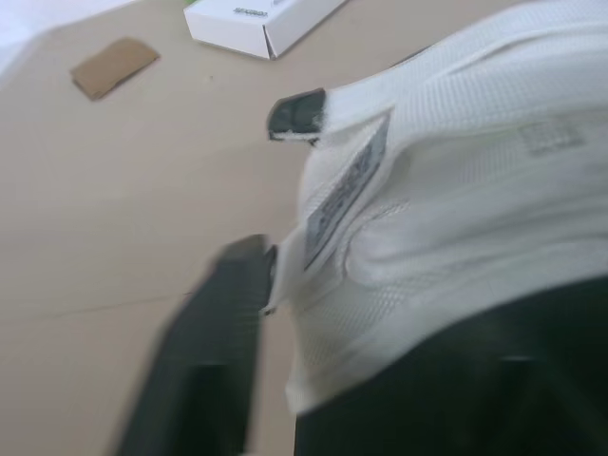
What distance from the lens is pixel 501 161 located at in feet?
0.264

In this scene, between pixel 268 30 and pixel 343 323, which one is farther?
pixel 268 30

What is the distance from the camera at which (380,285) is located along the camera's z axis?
0.289ft

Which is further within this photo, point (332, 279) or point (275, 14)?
point (275, 14)

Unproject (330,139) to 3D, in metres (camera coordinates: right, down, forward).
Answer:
(0.005, -0.020, 0.086)

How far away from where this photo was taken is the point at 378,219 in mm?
90

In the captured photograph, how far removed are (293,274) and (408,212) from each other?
3.0cm

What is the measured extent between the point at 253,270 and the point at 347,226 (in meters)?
0.027

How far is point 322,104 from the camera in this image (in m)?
0.088

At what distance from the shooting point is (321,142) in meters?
0.087

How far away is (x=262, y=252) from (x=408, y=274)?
0.034 meters

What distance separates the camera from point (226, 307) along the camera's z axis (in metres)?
0.067

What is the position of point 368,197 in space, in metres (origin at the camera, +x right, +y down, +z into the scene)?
(0.014, -0.007, 0.088)

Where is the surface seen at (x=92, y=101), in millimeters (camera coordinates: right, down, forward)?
(-208, -123, 360)

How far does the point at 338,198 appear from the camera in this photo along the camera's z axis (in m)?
0.088

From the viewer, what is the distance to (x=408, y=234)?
8.8cm

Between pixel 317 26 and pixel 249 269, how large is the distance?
329mm

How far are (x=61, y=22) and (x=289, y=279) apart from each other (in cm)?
61.9

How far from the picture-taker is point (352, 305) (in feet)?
0.301

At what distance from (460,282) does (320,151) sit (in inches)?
1.73
